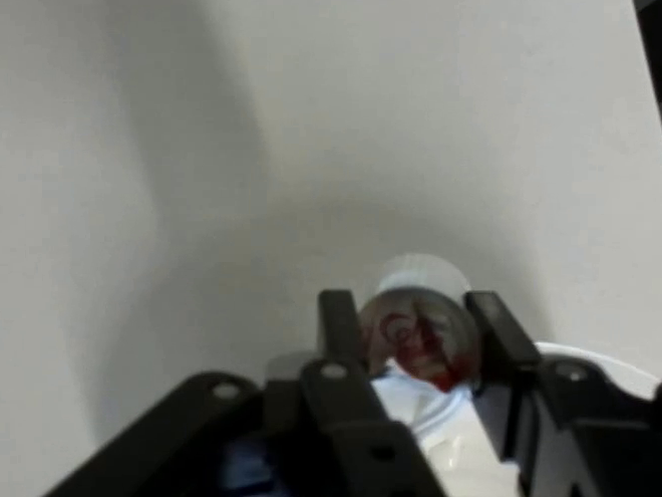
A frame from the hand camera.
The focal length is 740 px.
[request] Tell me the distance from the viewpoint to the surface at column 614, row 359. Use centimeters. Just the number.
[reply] 25.2
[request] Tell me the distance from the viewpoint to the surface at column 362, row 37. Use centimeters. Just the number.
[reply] 24.4
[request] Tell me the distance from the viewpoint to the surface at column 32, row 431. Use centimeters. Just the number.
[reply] 24.5
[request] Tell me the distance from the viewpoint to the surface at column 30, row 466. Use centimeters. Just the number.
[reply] 24.5
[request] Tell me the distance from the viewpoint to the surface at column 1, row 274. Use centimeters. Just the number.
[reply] 24.2
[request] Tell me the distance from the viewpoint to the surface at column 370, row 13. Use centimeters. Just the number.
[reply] 24.4
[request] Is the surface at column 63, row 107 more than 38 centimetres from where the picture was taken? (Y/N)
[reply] N
